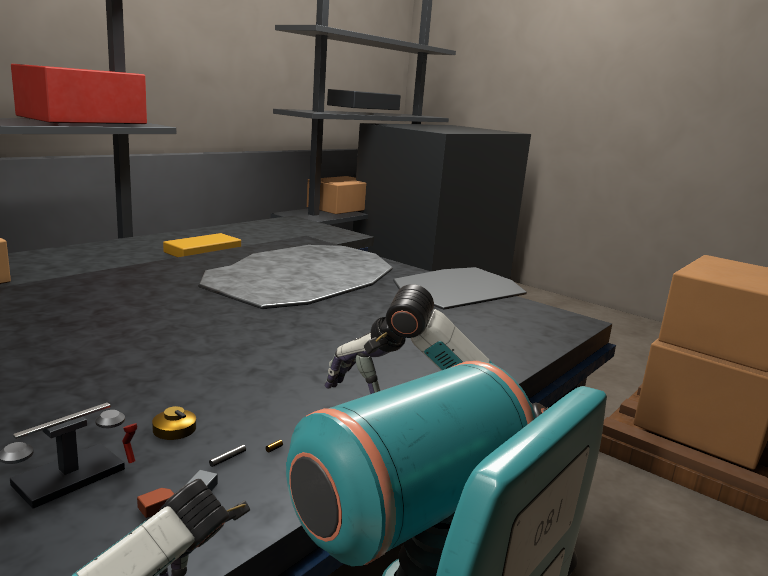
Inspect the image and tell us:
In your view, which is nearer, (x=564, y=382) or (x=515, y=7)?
(x=564, y=382)

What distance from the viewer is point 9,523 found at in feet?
3.606

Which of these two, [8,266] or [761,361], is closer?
[8,266]

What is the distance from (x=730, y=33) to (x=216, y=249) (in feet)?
12.969

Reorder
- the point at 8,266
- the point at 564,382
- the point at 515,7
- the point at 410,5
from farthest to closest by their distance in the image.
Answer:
1. the point at 410,5
2. the point at 515,7
3. the point at 8,266
4. the point at 564,382

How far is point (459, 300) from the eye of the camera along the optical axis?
247.1 centimetres

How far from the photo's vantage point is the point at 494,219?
5.120 metres

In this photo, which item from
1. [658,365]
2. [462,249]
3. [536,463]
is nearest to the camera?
[536,463]

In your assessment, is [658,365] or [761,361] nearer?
[761,361]

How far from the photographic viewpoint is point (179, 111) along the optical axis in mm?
4424

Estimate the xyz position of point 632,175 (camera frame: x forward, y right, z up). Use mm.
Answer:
(5078, 2040, 924)

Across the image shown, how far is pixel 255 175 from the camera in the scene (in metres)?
4.997

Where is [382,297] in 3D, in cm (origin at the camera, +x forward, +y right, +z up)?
(247.1, -0.6, -3.8)

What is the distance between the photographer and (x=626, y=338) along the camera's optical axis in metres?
4.715

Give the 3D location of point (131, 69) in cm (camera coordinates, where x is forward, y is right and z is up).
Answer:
(408.0, -166.6, 144.2)

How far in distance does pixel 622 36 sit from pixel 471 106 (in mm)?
1464

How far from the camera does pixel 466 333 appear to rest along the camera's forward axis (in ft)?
7.105

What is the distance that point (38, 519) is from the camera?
1115mm

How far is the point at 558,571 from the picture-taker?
589mm

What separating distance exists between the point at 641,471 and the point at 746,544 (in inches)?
21.21

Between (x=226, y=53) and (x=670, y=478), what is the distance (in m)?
4.024

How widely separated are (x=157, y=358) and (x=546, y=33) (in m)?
4.725

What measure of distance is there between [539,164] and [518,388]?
5.254 meters
